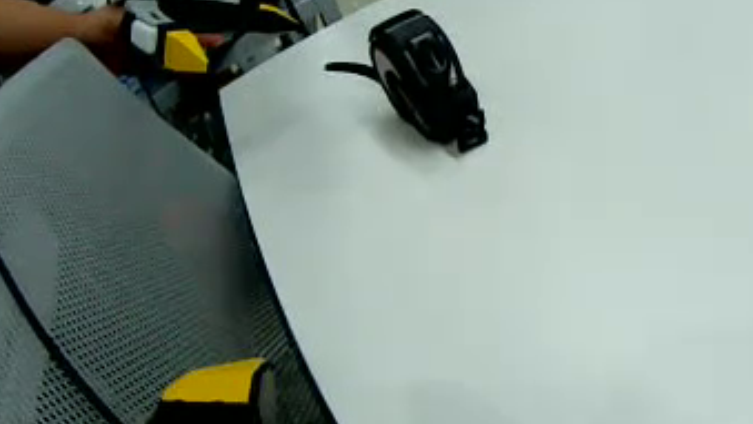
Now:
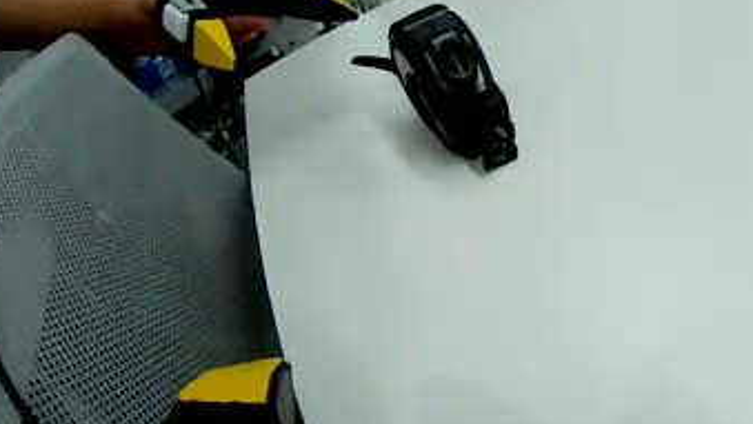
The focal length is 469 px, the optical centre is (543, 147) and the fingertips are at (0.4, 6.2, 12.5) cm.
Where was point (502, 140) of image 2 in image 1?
[474, 126]
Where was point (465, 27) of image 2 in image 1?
[439, 29]
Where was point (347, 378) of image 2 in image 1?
[344, 373]
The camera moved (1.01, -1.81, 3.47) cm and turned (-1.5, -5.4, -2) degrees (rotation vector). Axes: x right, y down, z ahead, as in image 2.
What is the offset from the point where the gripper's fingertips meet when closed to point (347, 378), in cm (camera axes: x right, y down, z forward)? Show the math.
In image 1: (344, 373)
Lens distortion: too large to triangulate
Depth by eye ≈ 18.3 cm
Right of the camera ≈ -9.0 cm
Down from the camera ≈ 10.6 cm
Offset = (right, down, depth) − fingertips = (-9.0, 10.6, 18.3) − (0.4, 6.2, 12.5) = (-9.4, 4.4, 5.8) cm
Would the fingertips close on that exact spot? no
